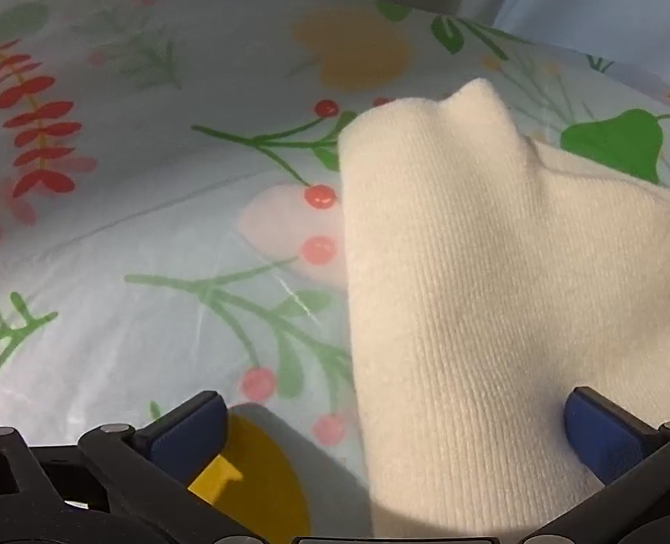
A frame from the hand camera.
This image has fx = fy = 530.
Query: i need the depth for the point at (285, 356)
[A] 17.3 centimeters
[B] 10.0 centimeters
Result: A
Query: the point at (561, 218) further than 10 centimeters from cam
[A] Yes
[B] No
Result: A
Query: How far into the scene is the point at (181, 38), counting from the camera?
[A] 9.3 centimeters
[B] 24.6 centimeters
[C] 15.2 centimeters
Result: B
Query: I'd like the distance from the camera to the point at (218, 51).
[A] 12.2 centimeters
[B] 6.1 centimeters
[C] 3.1 centimeters
[D] 24.3 centimeters
Result: D
Query: Distance from camera: which is greater, the point at (93, 49) or the point at (150, 507)?
[A] the point at (93, 49)
[B] the point at (150, 507)
Result: A
Query: please estimate depth for the point at (116, 449)
[A] 4.3 centimeters
[B] 2.0 centimeters
[C] 9.1 centimeters
[D] 19.3 centimeters
Result: C
Query: Measure how far the point at (285, 356) and the point at (93, 49) are from each other.
[A] 13.4 centimeters
[B] 19.1 centimeters
Result: B
